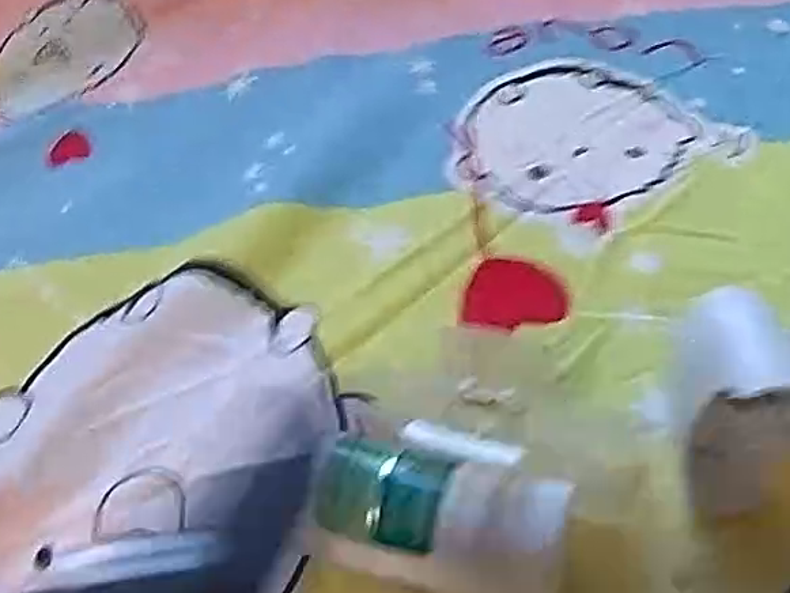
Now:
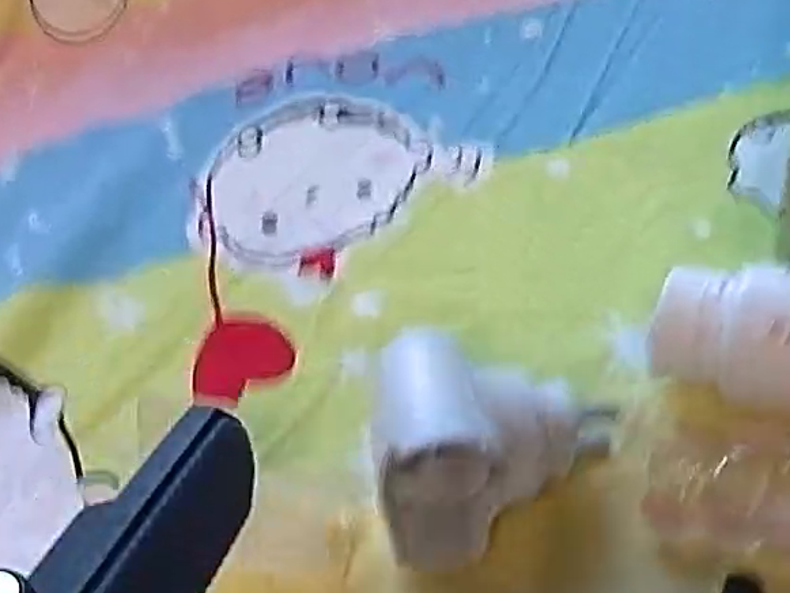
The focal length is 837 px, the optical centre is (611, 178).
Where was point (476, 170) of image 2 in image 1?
[741, 150]
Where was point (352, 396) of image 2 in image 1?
[633, 345]
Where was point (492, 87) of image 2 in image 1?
[746, 74]
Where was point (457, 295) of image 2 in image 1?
[731, 263]
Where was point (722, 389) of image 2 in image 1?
out of view
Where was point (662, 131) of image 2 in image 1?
out of view
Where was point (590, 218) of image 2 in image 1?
out of view
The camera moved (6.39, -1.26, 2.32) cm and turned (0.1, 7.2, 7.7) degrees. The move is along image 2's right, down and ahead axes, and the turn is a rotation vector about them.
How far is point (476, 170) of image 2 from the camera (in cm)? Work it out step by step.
Same point in image 1: (741, 150)
Lens distortion: small
Corrected for the turn = (741, 150) rotated by (-0.1, -7.2, -7.7) degrees = (630, 142)
Disparity in x = 630 - 476 = 154 px
Pixels from centre = 630 - 611 = 19 px
Depth = (focal length · move right - pixels from centre · move ahead) / disparity = (837 · 6.39 - 19 · 2.32) / 154 = (5348.43 - 44.08) / 154 = 5304.35 / 154 = 34.4 cm
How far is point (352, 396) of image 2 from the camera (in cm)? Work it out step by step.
Same point in image 1: (633, 345)
Lens distortion: too large to triangulate
Depth by eye ≈ 25.8 cm
